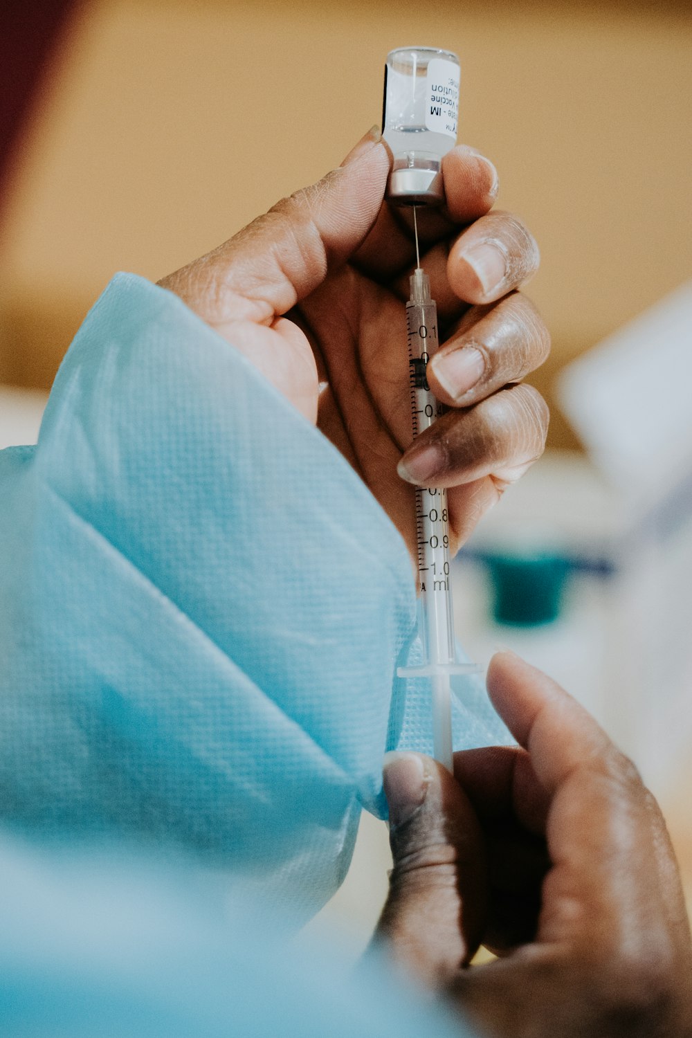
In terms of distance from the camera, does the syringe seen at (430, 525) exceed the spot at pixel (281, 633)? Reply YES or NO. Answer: YES
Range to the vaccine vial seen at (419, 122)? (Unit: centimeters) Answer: Close to 22 centimeters.
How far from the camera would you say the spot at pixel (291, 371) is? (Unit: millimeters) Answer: Depth: 227 millimeters.
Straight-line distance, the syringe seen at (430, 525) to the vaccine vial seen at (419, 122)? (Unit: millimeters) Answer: That's roughly 87 millimeters.
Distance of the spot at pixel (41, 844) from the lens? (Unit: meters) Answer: Depth: 0.17 meters.
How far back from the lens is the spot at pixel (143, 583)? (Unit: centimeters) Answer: The camera is 18 centimeters from the spot at pixel (143, 583).
